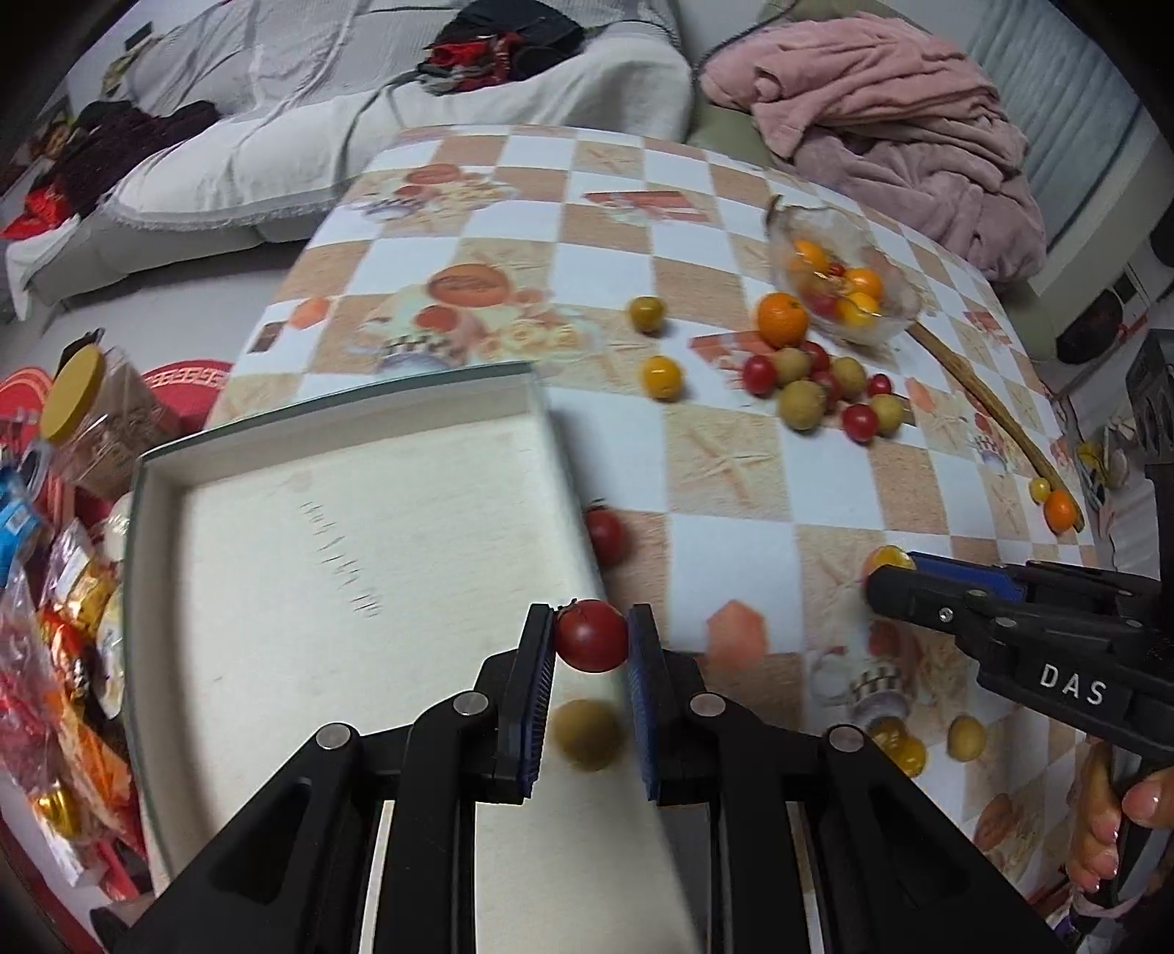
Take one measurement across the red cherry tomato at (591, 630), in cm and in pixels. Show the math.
Actual size ≈ 1.9 cm
Edge pixels: (591, 599), (591, 671)
Size in the image = 671 − 599 = 72 px
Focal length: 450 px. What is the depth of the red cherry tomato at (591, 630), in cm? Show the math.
Depth = focal length × actual size ÷ size in the image = 450 × 1.9 ÷ 72 = 11.9 cm
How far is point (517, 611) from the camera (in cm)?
17.4
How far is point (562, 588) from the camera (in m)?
0.181
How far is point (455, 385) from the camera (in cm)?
18.4
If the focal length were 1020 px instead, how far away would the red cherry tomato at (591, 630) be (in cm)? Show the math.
Depth = focal length × actual size ÷ size in the image = 1020 × 1.9 ÷ 72 = 26.9 cm
